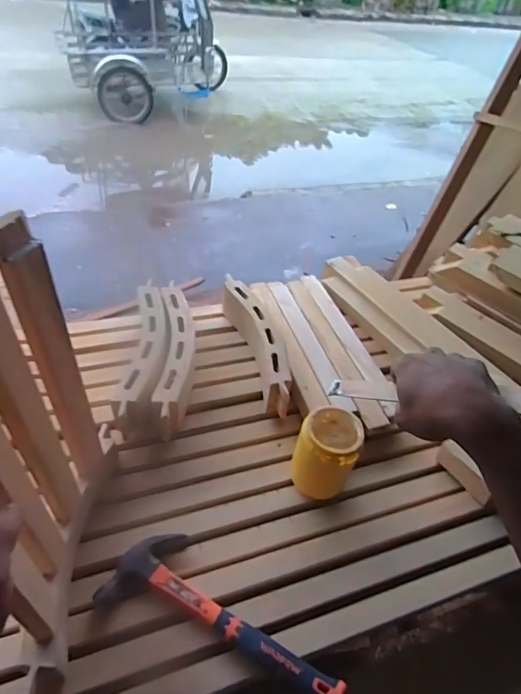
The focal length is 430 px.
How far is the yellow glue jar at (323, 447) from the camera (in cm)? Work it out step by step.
Endpoints: (327, 406), (327, 499)
True size ≈ 15.2 cm
Apparent size = 499 − 406 = 93 px
Distance = focal length × true size ÷ apparent size = 430 × 15.2 ÷ 93 = 70.3 cm
